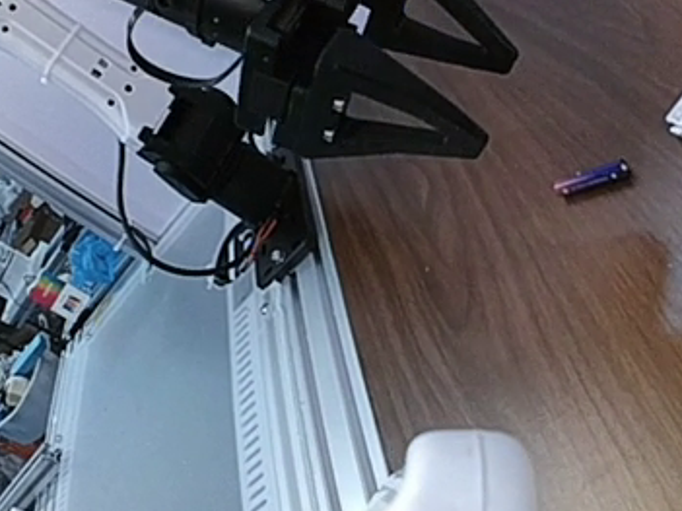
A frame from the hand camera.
how much farther is the surface at (428, 358) compared to the surface at (329, 117)
Answer: 11.7 cm.
Compute the depth of the surface at (294, 442) in camera coordinates.
Answer: 42.8 cm.
Where along the depth axis is the surface at (556, 171), counting from the camera?
Answer: 37.0 cm.
Is the surface at (150, 253) more distant from the camera than 30 cm?
Answer: Yes.
